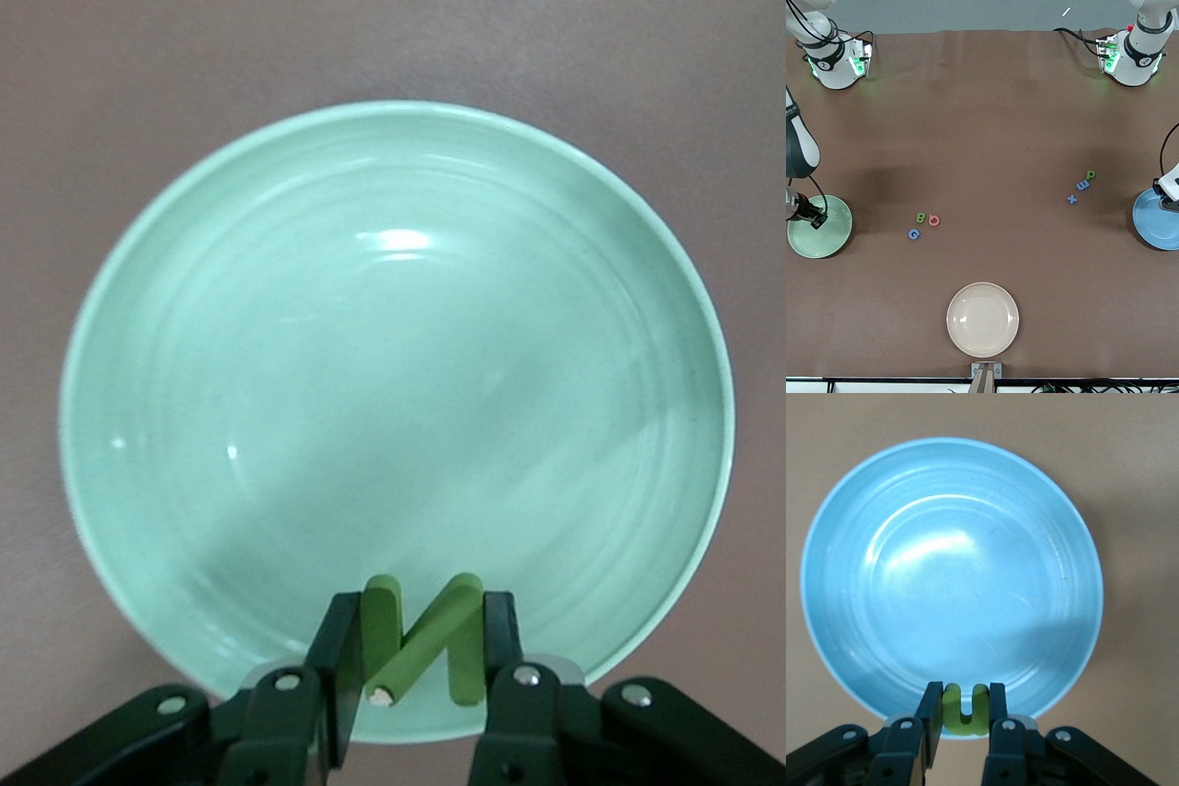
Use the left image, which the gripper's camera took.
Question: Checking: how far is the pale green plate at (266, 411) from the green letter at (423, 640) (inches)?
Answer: Around 3.6 inches

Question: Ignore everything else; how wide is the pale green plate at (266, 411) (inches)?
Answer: Around 7.6 inches

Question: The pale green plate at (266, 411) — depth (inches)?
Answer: Around 8.0 inches

